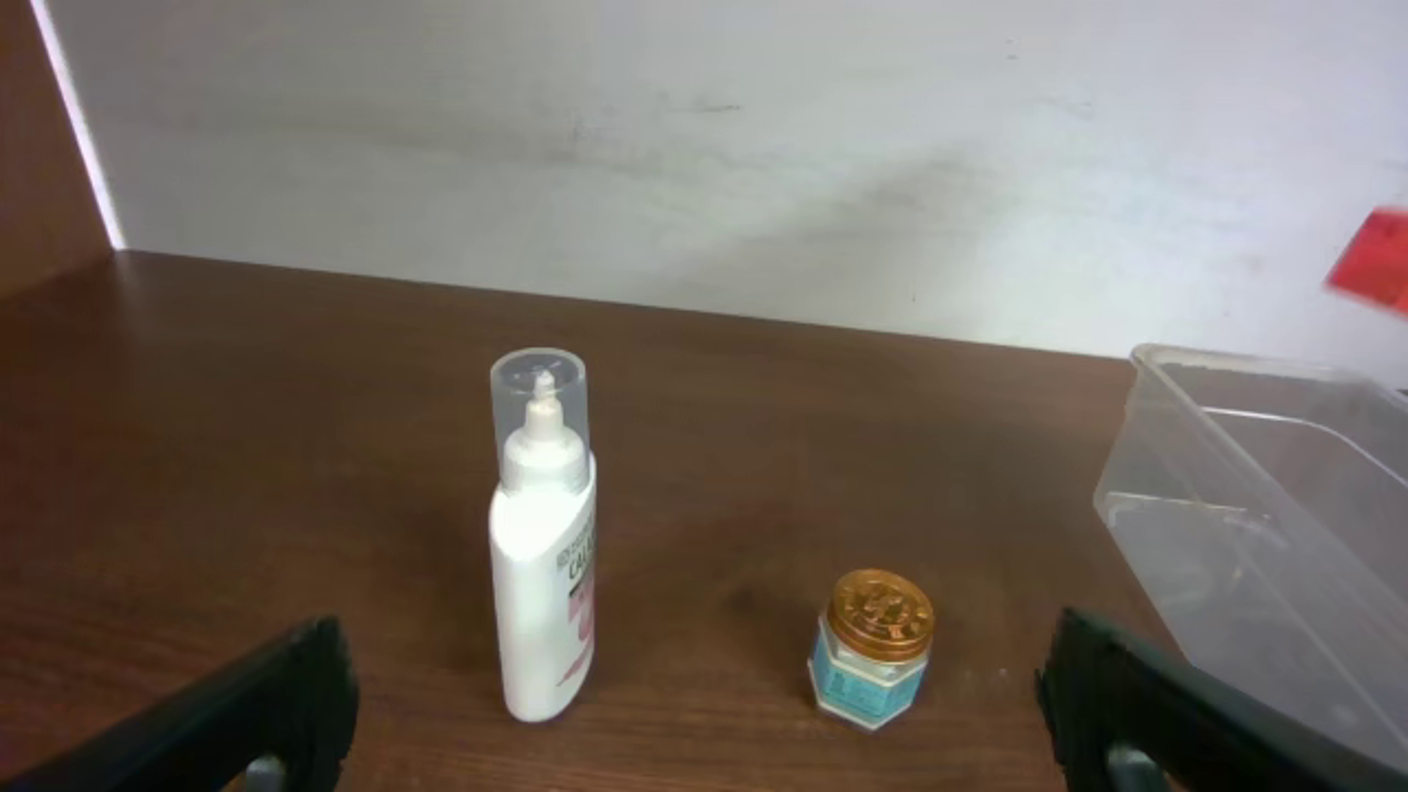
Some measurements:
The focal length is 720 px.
The overall length of the small gold-lidded jar works out to 5.9 centimetres.
The small gold-lidded jar has a width of 4.1 centimetres.
Comparing the container @ x=1255, y=482 and the white bottle, the smaller distance from the camera belongs to the white bottle.
Edge to edge, the white bottle spans 3.4 centimetres.
